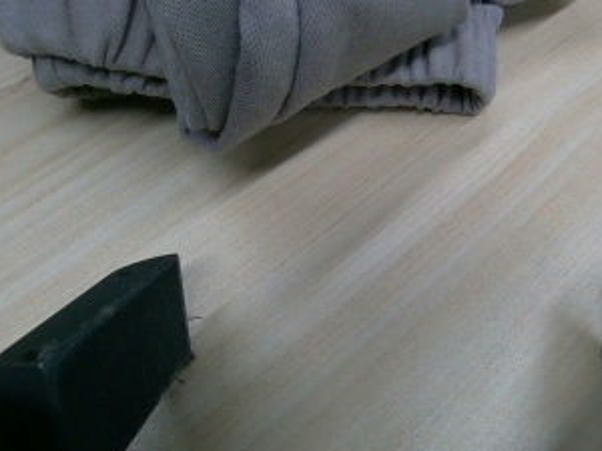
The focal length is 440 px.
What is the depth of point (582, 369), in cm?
9.6
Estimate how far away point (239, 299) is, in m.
0.103
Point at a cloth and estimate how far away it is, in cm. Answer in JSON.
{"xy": [257, 61], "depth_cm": 7.8}
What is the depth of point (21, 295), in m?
0.103
